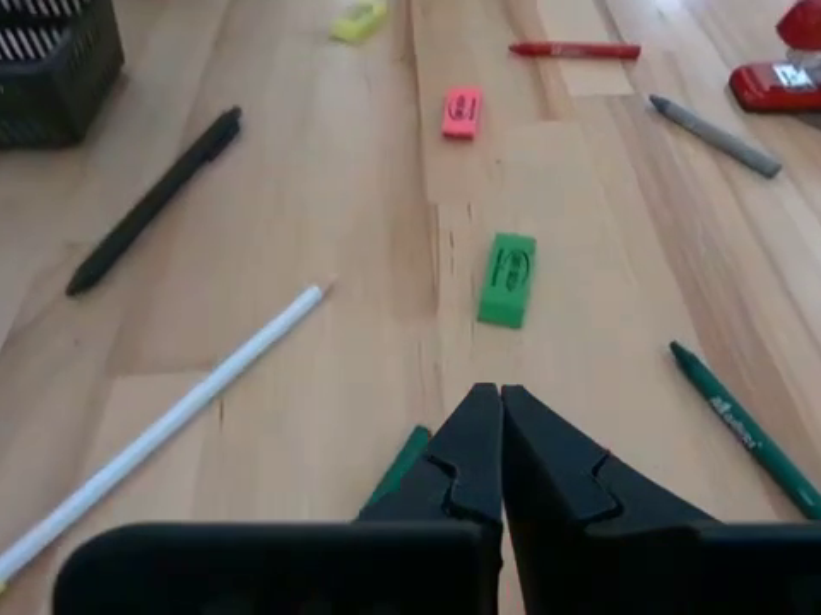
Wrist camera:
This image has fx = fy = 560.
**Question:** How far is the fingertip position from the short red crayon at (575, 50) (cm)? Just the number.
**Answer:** 33.2

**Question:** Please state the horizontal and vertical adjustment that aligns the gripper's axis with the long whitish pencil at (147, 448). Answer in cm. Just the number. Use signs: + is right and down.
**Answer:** (-12.2, 6.4)

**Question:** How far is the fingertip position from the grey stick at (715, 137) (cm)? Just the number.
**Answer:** 27.3

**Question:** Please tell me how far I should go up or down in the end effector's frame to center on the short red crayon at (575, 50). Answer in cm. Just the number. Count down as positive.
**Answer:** -8.8

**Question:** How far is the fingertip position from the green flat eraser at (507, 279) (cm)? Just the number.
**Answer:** 14.3

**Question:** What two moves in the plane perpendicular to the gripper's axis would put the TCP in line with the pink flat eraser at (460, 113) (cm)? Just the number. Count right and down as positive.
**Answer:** (-0.5, -4.9)

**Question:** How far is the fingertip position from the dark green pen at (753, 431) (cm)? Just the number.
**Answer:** 14.4

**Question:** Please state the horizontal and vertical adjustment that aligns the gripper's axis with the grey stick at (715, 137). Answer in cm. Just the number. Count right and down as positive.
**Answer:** (14.0, -3.7)

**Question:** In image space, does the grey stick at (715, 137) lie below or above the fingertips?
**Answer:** above

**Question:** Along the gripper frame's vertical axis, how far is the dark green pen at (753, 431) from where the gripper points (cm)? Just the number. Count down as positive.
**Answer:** 5.9

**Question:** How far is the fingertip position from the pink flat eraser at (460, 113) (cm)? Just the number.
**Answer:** 25.3

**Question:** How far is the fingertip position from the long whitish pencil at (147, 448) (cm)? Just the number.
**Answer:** 15.8

